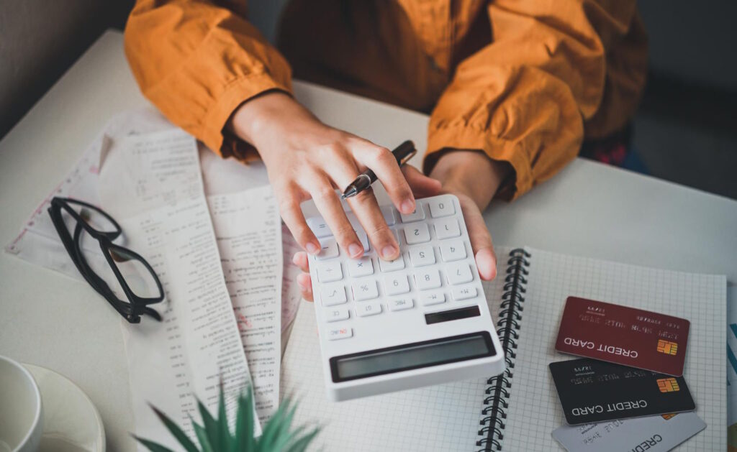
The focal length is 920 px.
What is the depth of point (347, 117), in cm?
78.1
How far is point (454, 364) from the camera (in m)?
0.56
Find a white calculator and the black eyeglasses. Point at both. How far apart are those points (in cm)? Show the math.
White calculator: at (403, 306), depth: about 59.2 cm
Black eyeglasses: at (114, 254), depth: about 68.2 cm
Gap across the image: about 21.3 cm
Depth gap = 68.2 - 59.2 = 9.0 cm
Total distance = sqrt(gap across the image^2 + depth gap^2) = sqrt(21.3^2 + 9.0^2) = 23.1 cm
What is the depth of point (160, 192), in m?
0.73
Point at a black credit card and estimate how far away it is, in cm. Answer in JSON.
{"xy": [616, 391], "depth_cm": 60.9}
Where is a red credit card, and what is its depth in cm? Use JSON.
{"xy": [622, 335], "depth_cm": 63.5}
